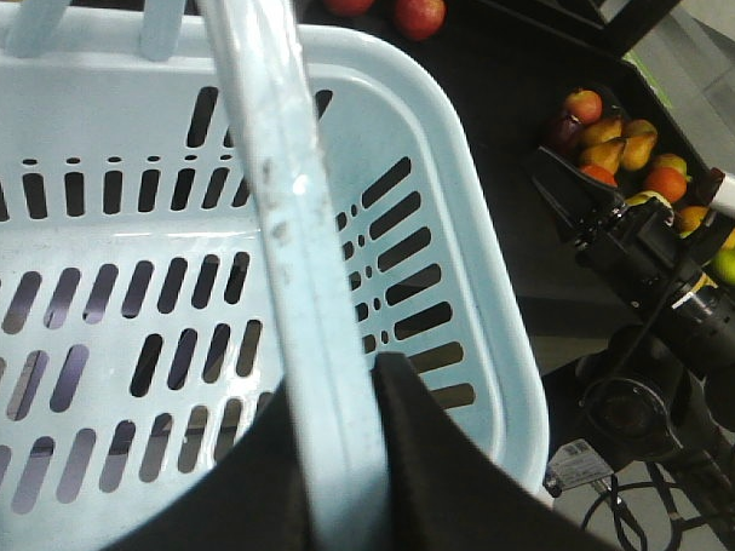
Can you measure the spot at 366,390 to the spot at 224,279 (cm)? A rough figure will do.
about 25 cm
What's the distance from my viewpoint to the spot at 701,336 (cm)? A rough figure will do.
about 42 cm
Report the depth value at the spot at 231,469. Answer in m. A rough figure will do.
about 0.08 m
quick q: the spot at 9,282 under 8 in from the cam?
nope
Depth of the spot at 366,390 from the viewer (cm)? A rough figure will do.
about 9 cm
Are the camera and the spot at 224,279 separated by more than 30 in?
nope
